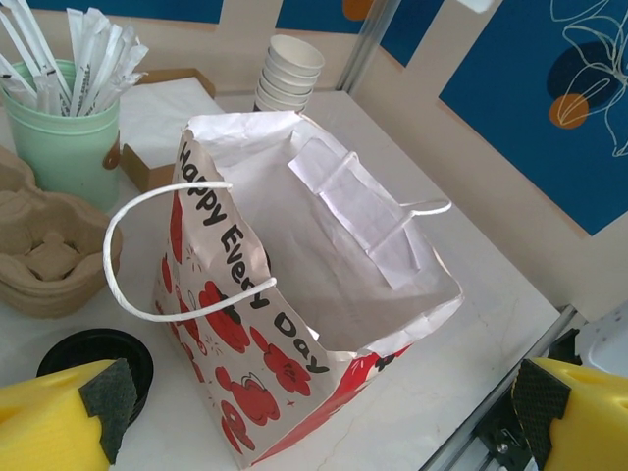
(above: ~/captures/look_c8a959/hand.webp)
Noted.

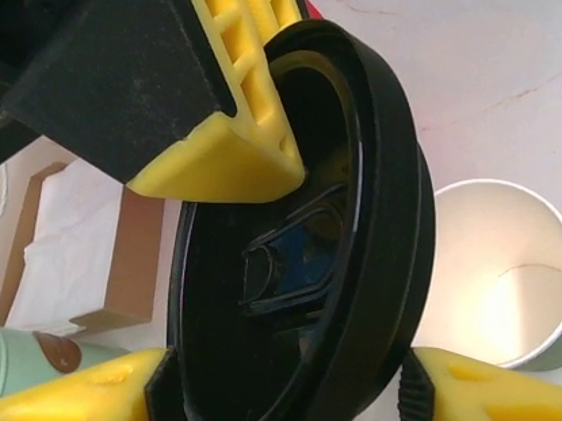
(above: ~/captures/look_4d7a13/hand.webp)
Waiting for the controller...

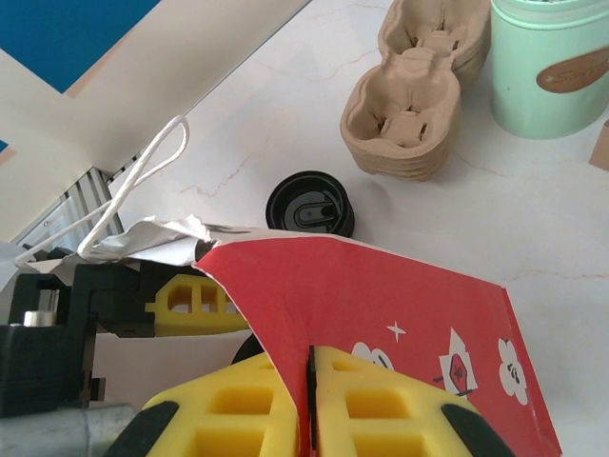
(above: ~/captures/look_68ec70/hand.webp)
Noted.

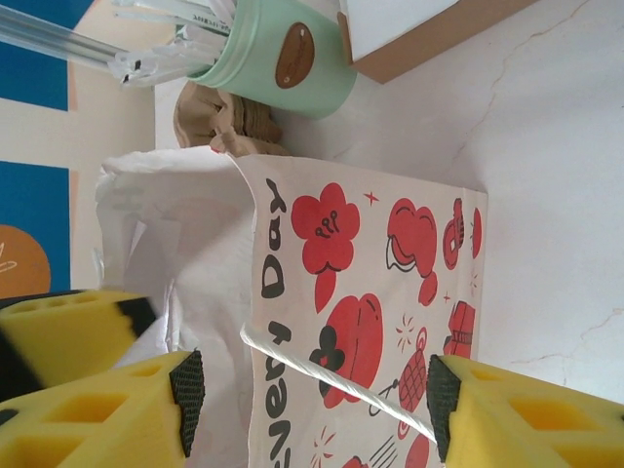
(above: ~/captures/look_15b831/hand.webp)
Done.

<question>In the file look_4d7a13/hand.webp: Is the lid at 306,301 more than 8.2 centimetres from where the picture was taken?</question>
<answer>yep</answer>
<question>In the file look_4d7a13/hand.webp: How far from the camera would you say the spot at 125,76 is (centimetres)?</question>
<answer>roughly 10.0 centimetres</answer>
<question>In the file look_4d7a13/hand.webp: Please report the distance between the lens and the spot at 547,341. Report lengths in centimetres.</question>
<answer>roughly 21.7 centimetres</answer>
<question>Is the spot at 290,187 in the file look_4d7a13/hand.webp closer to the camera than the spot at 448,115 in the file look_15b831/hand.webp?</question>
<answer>yep</answer>
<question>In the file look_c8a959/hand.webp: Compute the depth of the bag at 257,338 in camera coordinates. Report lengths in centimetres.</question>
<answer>roughly 25.0 centimetres</answer>
